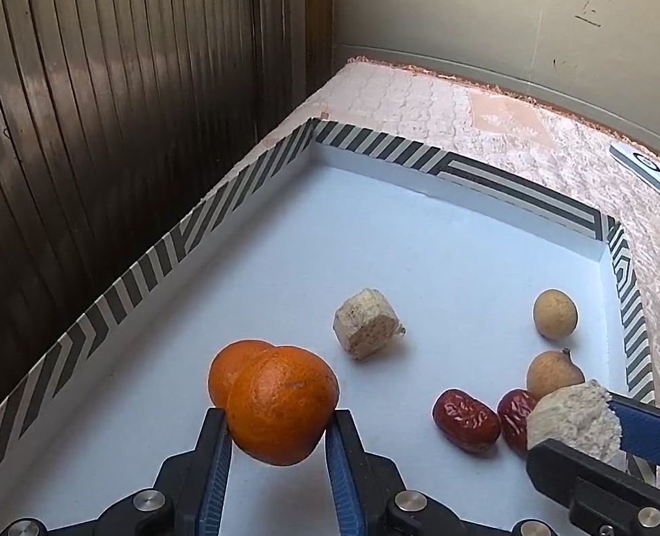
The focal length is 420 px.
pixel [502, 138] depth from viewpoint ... 39.5 centimeters
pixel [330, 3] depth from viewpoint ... 66.3 centimeters
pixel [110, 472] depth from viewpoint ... 12.8 centimeters
